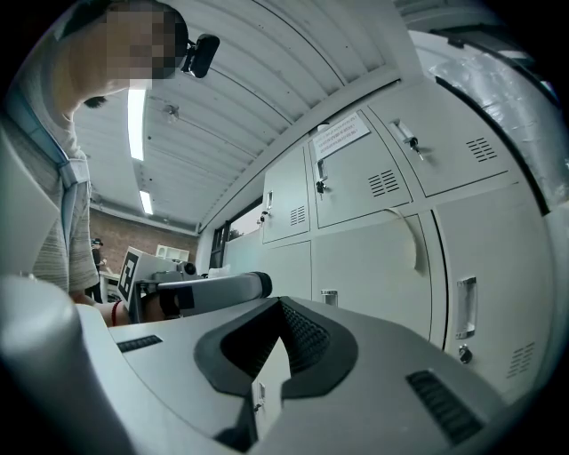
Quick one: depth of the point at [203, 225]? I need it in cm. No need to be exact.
Relative to the camera, the point at [203, 225] sits at a depth of 407 cm.
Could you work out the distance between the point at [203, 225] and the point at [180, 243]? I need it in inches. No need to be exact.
As the crow flies, the point at [203, 225] to the point at [180, 243] is 41 in.
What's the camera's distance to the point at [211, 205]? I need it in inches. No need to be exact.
The distance from the camera to the point at [211, 205] is 126 in.
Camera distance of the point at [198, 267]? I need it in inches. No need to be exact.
Relative to the camera, the point at [198, 267] sits at a depth of 143 in.
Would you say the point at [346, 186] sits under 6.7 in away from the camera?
No
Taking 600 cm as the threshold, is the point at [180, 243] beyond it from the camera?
No
